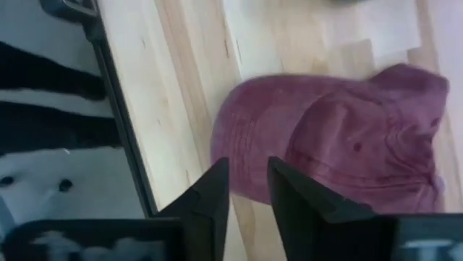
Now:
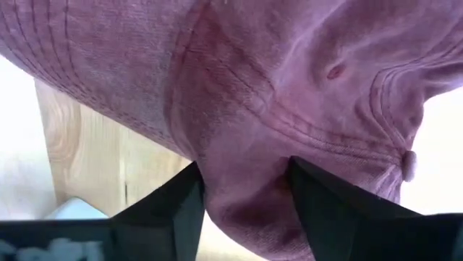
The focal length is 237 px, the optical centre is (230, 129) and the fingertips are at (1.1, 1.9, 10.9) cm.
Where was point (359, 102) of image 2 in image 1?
[386, 157]
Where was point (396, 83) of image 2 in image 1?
[401, 140]
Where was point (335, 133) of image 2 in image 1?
[381, 177]
